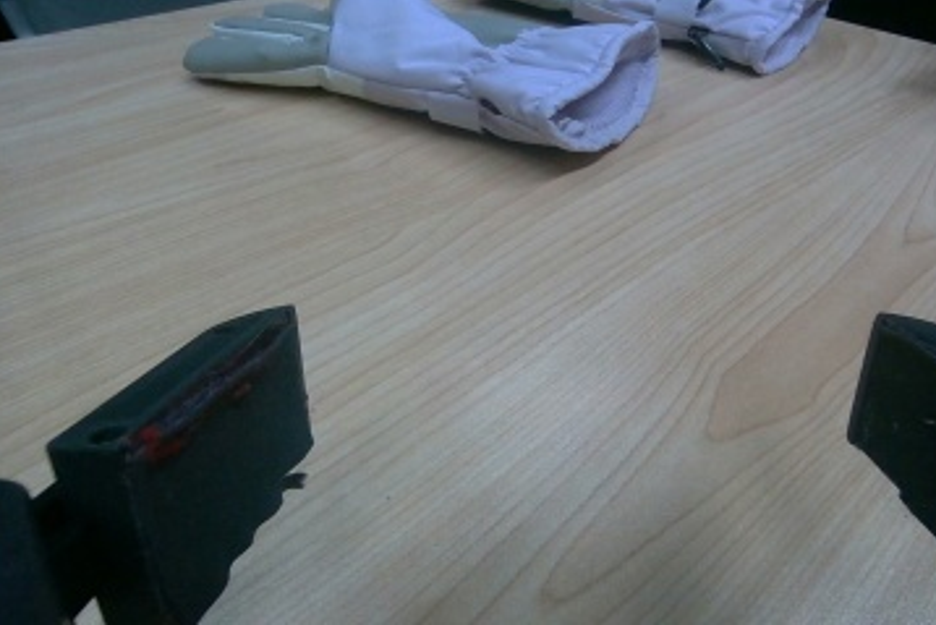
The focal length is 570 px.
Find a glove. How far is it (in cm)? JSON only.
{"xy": [550, 87], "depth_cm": 23.2}
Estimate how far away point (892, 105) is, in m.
0.30
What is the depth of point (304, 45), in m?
0.28
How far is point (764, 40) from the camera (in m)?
0.31
